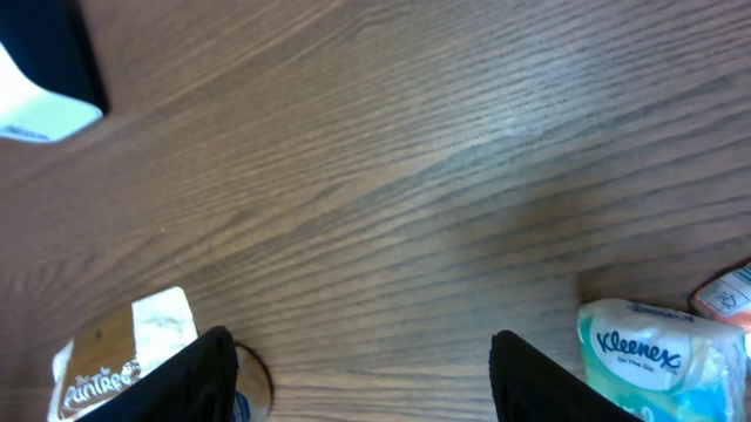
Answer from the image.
What is the projected distance from the fingertips to the white barcode scanner along the approach direction? Tell me briefly. Answer: Around 206 mm forward.
What's the gripper-frame vertical offset between the gripper's line and the white barcode scanner? Tell me briefly. Answer: Just 28 mm up.
teleop check: sideways distance from claw to the white barcode scanner? Tell me briefly. Answer: 232 mm to the left.
